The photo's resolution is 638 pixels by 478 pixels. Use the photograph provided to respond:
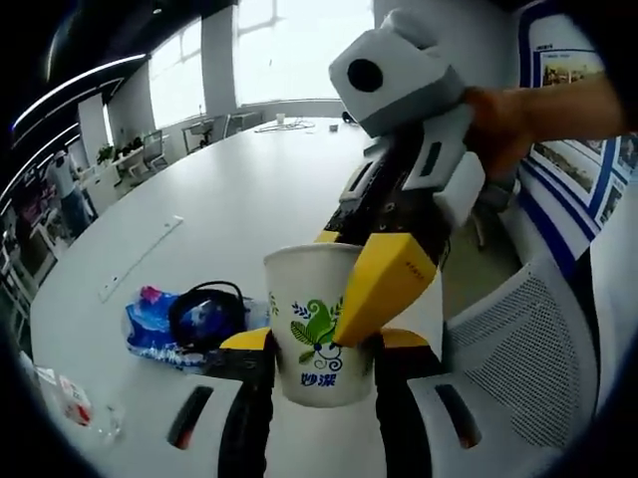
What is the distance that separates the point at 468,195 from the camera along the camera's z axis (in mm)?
72

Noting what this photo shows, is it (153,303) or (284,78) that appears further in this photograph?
(284,78)

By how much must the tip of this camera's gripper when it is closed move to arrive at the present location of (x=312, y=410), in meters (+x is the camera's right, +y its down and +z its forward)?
(-0.010, 0.125, 0.036)

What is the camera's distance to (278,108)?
2135 mm

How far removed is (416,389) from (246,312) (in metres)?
0.24

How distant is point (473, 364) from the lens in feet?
0.57

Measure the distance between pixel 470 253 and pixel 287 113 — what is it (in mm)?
2416

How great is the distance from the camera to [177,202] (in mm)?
507

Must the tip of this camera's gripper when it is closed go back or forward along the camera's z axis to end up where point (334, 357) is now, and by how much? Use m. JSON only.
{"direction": "back", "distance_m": 0.041}

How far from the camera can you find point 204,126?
224.2cm

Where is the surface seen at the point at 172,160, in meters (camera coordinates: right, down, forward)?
(-2.507, -1.275, 2.644)

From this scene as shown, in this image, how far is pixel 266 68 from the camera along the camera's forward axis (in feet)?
6.12

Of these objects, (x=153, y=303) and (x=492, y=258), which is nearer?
(x=153, y=303)

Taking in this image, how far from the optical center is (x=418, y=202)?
0.246 feet

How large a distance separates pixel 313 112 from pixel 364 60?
241.3 centimetres

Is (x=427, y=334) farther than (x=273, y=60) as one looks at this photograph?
No

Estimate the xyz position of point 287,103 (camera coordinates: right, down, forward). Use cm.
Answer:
(-43.6, -158.3, 208.1)

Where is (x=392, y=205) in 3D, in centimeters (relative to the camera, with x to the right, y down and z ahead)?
(2.8, -1.3, 8.4)

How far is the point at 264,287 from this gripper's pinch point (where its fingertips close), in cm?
18.6

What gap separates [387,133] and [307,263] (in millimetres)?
102

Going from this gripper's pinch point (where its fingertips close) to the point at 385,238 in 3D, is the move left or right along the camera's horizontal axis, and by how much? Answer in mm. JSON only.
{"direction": "right", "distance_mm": 25}

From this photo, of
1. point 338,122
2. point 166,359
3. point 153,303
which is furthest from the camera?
point 338,122

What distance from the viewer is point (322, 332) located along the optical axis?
0.09m

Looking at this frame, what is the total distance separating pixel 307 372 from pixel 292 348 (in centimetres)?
1.4

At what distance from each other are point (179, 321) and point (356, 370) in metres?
0.22

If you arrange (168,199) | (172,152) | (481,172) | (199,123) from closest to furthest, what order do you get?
1. (481,172)
2. (168,199)
3. (199,123)
4. (172,152)

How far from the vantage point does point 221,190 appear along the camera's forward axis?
541 mm
